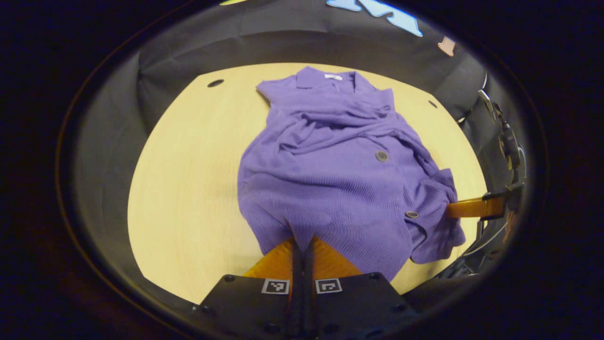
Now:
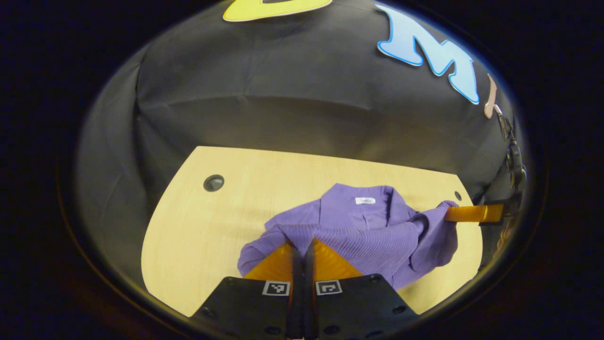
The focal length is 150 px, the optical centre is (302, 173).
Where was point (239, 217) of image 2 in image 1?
[236, 96]
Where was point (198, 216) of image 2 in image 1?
[203, 104]
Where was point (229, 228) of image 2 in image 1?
[228, 102]
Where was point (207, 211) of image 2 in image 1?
[211, 100]
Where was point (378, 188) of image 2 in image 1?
[344, 73]
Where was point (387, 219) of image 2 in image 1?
[352, 91]
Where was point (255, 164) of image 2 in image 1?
[246, 74]
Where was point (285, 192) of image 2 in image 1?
[270, 81]
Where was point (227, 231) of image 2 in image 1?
[226, 104]
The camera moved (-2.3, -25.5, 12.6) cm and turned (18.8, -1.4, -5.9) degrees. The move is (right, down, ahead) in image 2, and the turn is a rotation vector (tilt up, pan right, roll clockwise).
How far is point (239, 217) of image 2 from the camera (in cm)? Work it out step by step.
Same point in image 1: (236, 96)
Lens distortion: too large to triangulate
Depth ≈ 30.2 cm
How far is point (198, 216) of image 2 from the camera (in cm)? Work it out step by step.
Same point in image 1: (203, 104)
Lens distortion: too large to triangulate
Depth ≈ 28.1 cm
